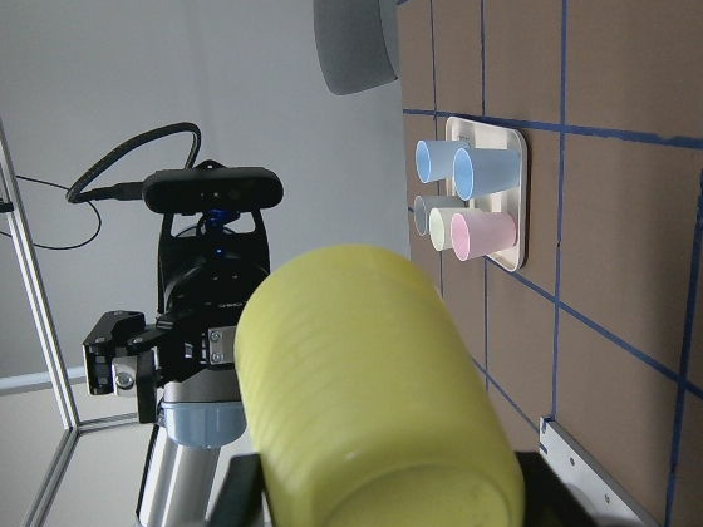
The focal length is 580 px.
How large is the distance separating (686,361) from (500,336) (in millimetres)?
453

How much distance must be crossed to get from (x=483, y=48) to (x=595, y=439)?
61.0 cm

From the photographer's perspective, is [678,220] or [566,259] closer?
[678,220]

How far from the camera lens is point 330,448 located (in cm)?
11.5

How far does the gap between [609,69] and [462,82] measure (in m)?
0.423

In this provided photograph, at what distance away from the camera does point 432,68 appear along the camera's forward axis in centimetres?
118.3

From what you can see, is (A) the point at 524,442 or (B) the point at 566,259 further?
(A) the point at 524,442

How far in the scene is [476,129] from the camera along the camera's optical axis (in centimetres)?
99.3

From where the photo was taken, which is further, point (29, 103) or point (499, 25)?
point (29, 103)

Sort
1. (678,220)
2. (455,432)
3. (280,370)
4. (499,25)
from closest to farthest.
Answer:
(455,432)
(280,370)
(678,220)
(499,25)

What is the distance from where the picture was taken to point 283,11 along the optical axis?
209.5 centimetres

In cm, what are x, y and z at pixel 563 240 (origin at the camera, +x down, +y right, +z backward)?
(-3.1, 28.1, -78.1)

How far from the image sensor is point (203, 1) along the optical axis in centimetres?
205.4

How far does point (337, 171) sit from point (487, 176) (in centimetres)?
150.1

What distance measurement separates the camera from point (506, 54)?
2.840 ft

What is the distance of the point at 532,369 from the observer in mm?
920

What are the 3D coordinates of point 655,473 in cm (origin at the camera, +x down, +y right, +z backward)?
(23.7, 34.2, -65.6)

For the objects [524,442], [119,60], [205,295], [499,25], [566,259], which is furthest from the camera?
[119,60]

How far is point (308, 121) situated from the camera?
7.307 feet

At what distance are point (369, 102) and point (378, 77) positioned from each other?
8.23 inches

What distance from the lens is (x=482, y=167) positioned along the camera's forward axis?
83.6 cm

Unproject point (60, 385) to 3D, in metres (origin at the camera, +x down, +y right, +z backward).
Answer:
(0.300, -0.712, -1.417)

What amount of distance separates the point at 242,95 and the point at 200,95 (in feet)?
0.508
